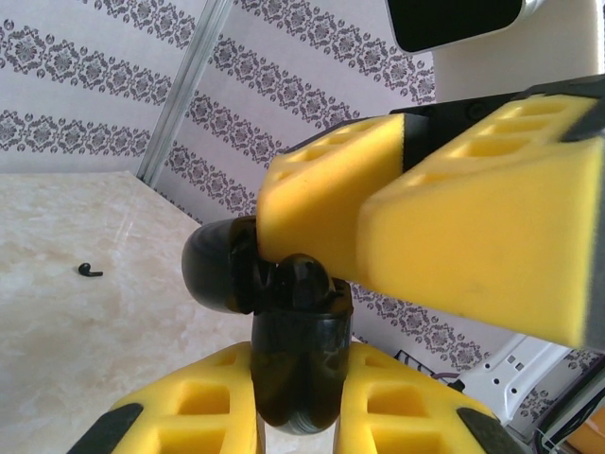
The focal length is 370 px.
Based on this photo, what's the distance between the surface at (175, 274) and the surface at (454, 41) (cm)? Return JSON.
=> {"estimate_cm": 56.9}
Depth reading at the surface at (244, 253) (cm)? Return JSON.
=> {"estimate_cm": 7.7}
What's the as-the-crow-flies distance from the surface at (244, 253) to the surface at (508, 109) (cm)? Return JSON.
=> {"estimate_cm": 7.1}
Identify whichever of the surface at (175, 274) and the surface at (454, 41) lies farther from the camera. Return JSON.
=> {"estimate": "surface at (175, 274)"}
